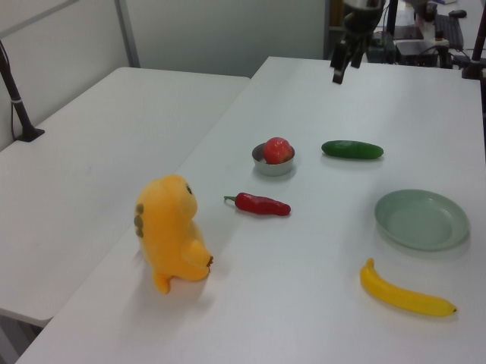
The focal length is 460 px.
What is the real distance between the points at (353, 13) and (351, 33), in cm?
4.1
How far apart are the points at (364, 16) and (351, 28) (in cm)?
3.5
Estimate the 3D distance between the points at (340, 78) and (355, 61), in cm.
9.3
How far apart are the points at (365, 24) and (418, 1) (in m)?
0.15
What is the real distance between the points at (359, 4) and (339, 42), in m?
0.08
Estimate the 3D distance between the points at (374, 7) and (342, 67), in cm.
13.4
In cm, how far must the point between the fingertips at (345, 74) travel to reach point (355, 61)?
4.6
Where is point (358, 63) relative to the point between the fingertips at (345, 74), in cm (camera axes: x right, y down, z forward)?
3.2, -3.0, 1.5
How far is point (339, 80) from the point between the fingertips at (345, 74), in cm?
5.1
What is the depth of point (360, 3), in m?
0.91
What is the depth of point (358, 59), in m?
1.07
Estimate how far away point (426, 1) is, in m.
0.80
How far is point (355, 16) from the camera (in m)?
0.94
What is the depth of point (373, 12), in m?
0.93
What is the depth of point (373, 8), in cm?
91.0
